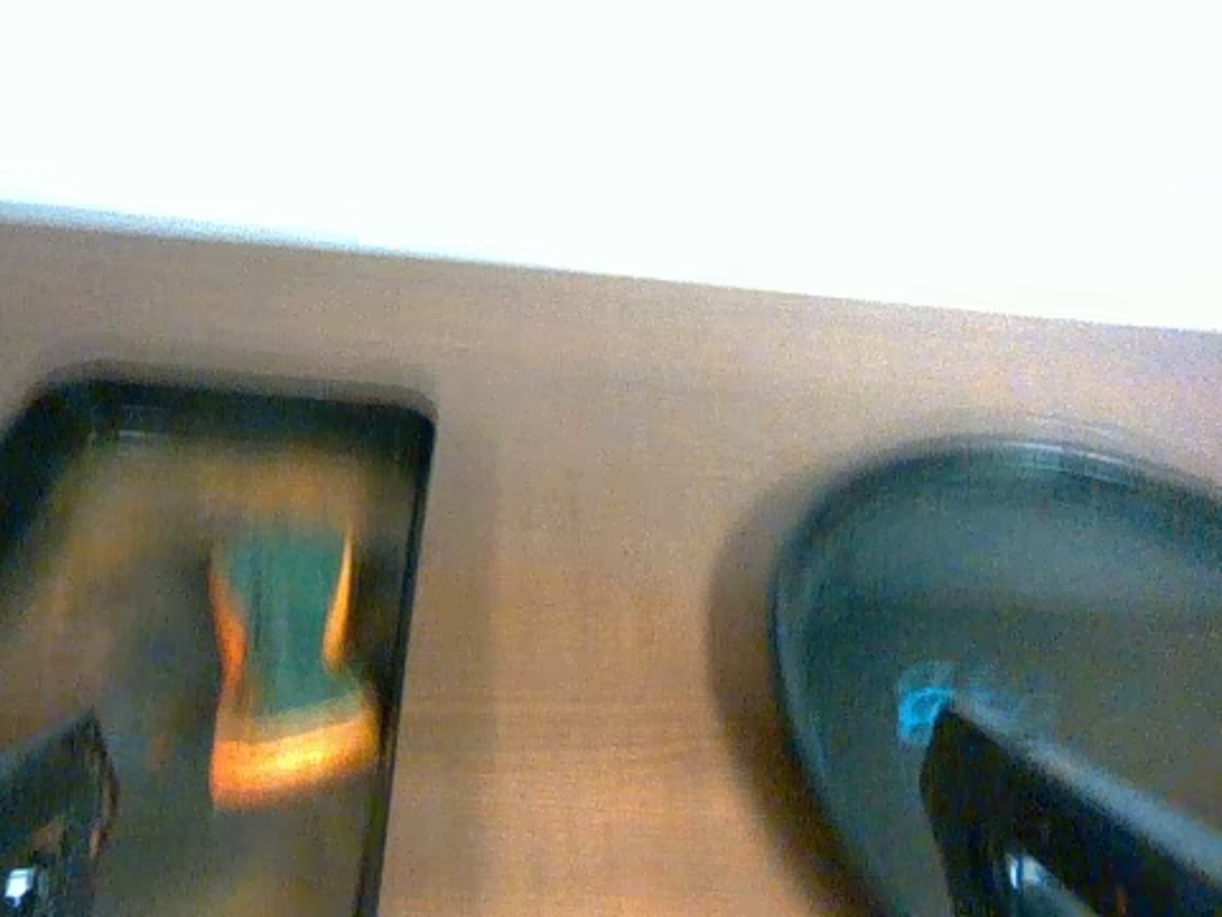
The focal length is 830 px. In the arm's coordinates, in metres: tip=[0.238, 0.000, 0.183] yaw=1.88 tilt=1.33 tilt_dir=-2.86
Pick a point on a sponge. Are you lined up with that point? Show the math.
Sponge: pixel (288, 650)
Where the gripper would land if lowered vertically: below the image
Gap right in the image ≈ -0.066 m
Gap up in the image ≈ 0.126 m
Image right, in the arm's axes = (cos(yaw), sin(yaw)) = (cos(1.88), sin(1.88)) = (-0.304, 0.953)
Image up, in the arm's axes = (-sin(yaw), cos(yaw)) = (-0.953, -0.304)
Move = gap right · image right + gap up · image up = -0.066 · (-0.304, 0.953) + 0.126 · (-0.953, -0.304) = (-0.100, -0.101) m
Goal = tip + move = (0.238, 0.000) + (-0.100, -0.101) = (0.138, -0.101) m
Length of the move = √((-0.100)² + (-0.101)²) = 0.142 m
Lined up (within 0.02 m)? 0.142 ≥ 0.02, so no
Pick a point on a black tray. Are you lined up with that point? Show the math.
Black tray: pixel (1134, 571)
Where the gripper would land if lowered vertically: below the image
Gap right in the image ≈ 0.331 m
Gap up in the image ≈ 0.230 m
Image right, in the arm's axes = (cos(yaw), sin(yaw)) = (cos(1.88), sin(1.88)) = (-0.304, 0.953)
Image up, in the arm's axes = (-sin(yaw), cos(yaw)) = (-0.953, -0.304)
Move = gap right · image right + gap up · image up = 0.331 · (-0.304, 0.953) + 0.230 · (-0.953, -0.304) = (-0.320, 0.246) m
Goal = tip + move = (0.238, 0.000) + (-0.320, 0.246) = (-0.082, 0.246) m
Length of the move = √((-0.320)² + 0.246²) = 0.404 m
Lined up (within 0.02 m)? 0.404 ≥ 0.02, so no
